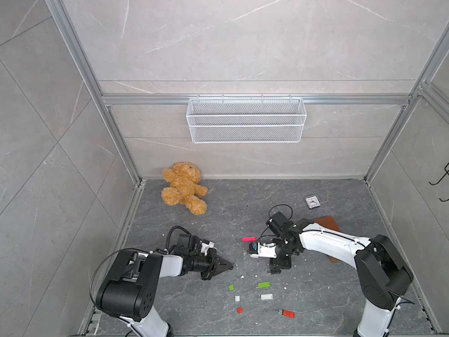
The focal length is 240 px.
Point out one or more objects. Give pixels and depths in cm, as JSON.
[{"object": "small square pink-white packet", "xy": [313, 201], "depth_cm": 111.2}, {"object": "red usb drive", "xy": [288, 314], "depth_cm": 82.1}, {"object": "brown teddy bear", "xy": [184, 178], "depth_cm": 111.3}, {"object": "white wire mesh basket", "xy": [205, 124], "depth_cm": 95.4}]
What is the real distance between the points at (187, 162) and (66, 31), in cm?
60.8
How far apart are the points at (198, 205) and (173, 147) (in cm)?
31.1
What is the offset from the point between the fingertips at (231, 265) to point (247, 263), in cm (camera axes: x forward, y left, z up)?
4.2, -5.7, -0.3
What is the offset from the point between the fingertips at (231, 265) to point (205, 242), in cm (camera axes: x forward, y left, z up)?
2.2, 10.2, 8.2
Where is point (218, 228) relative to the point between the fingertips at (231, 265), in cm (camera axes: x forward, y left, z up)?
15.0, 6.4, 12.0
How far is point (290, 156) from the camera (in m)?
1.166
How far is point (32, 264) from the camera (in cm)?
65.6
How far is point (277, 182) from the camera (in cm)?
121.8
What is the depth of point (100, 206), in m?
0.964
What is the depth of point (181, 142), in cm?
109.8
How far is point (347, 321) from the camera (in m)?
0.817
